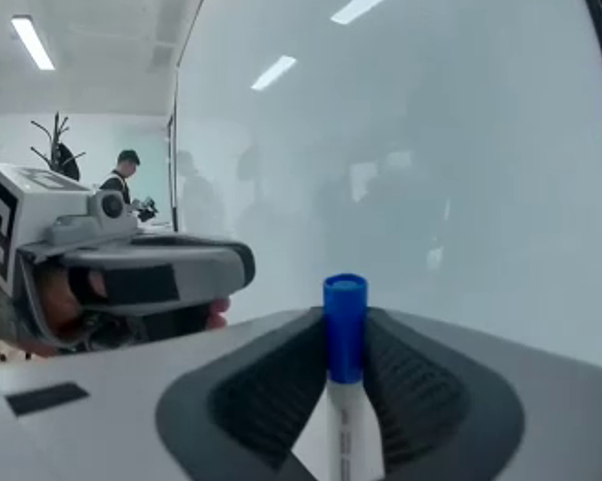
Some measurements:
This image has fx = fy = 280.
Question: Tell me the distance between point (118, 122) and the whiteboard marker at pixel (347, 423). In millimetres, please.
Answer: ~5128 mm

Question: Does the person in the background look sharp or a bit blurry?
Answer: A bit blurry

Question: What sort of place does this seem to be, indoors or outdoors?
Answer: Indoors, in a white-walled room

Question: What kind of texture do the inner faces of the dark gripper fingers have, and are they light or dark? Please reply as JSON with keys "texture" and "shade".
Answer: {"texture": "ridged", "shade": "dark"}

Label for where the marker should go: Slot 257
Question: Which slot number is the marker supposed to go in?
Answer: Slot 257

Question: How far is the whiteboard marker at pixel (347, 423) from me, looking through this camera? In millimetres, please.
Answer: Estimated at 124 mm.

